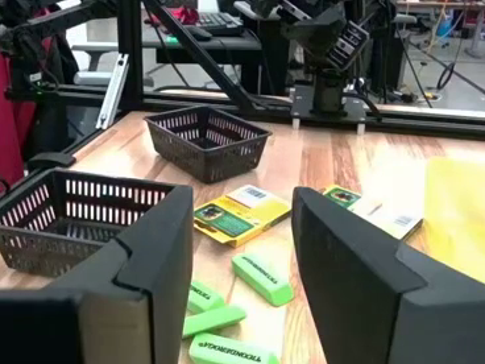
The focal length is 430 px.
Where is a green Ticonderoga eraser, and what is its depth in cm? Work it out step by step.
Pixel: (272, 286)
Edges: (236, 256), (288, 301)
Size in the image = sqrt((288 - 236)**2 + (301 - 256)**2) = 69 px
Physical size ~ 5.8 cm
Distance from the camera = focal length * physical size / size in the image = 430 * 5.8 / 69 = 36.1 cm
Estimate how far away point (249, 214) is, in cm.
44.7
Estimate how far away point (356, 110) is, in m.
0.736
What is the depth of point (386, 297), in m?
0.060
